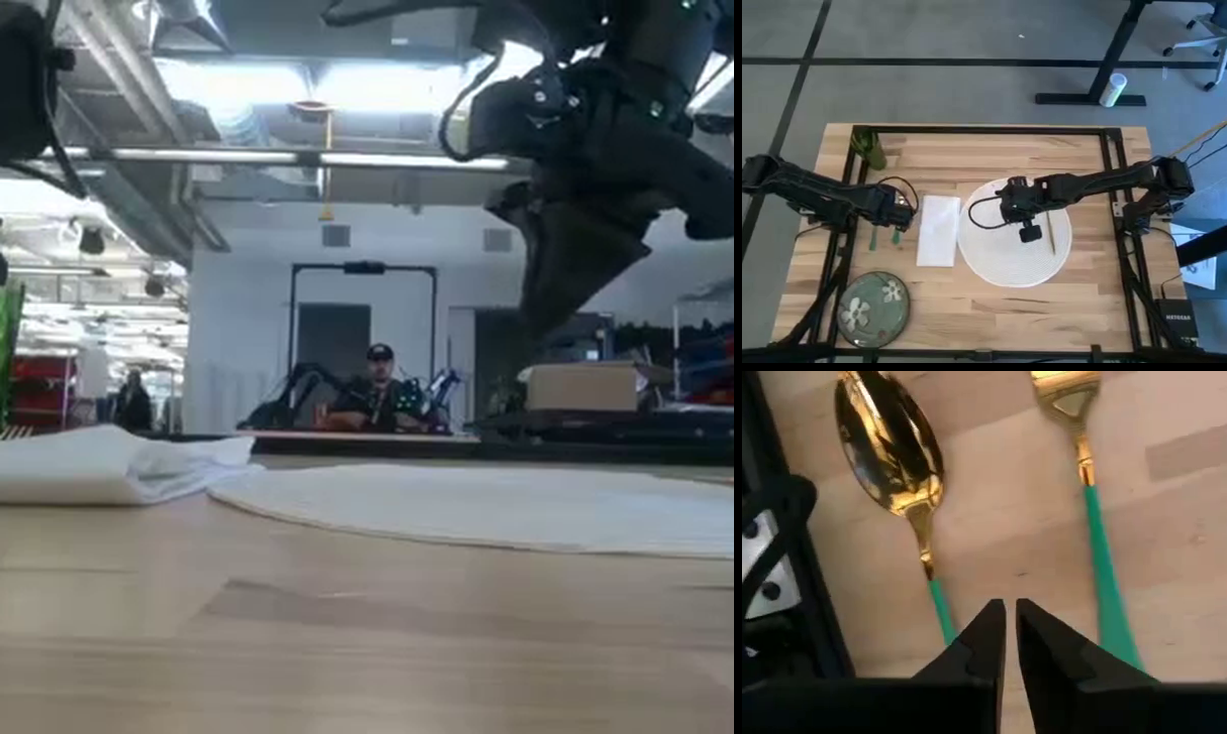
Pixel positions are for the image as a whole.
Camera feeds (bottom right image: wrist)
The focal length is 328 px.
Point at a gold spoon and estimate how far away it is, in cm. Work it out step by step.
Pixel: (892, 464)
Opposite edges: (873, 499), (942, 463)
Size in pixels = √((942 - 873)² + (499 - 463)²) = 78 px
Physical size ≈ 3.9 cm
Distance = focal length · physical size / size in pixels = 328 · 3.9 / 78 = 16.4 cm
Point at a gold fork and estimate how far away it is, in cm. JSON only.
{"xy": [1081, 442], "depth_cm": 14.1}
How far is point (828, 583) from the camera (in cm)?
18.3
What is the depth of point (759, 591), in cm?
15.7
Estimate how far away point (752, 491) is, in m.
0.16
